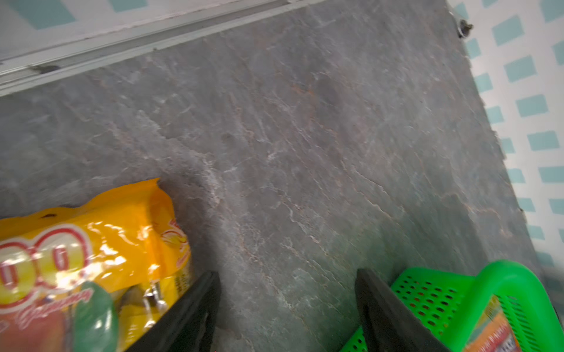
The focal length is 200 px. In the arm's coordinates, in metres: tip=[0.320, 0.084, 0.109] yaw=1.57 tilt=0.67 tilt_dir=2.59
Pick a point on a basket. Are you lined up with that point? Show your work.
Basket: pixel (500, 283)
Where the gripper would land if lowered vertically: (245, 237)
Error right in the picture ≈ 0.191 m
Error up in the picture ≈ -0.032 m
Picture right, in the arm's axes = (cos(yaw), sin(yaw)) = (cos(1.57), sin(1.57)) = (0.001, 1.000)
Picture up, in the arm's axes = (-sin(yaw), cos(yaw)) = (-1.000, 0.001)
Move = error right × picture right + error up × picture up = 0.191 × (0.001, 1.000) + (-0.032) × (-1.000, 0.001) = (0.032, 0.191) m
Goal = tip + move = (0.320, 0.084) + (0.032, 0.191) = (0.352, 0.275) m
Distance to move = √(0.032² + 0.191²) = 0.194 m
Lined up (within 0.02 m)? 0.194 ≥ 0.02, so no
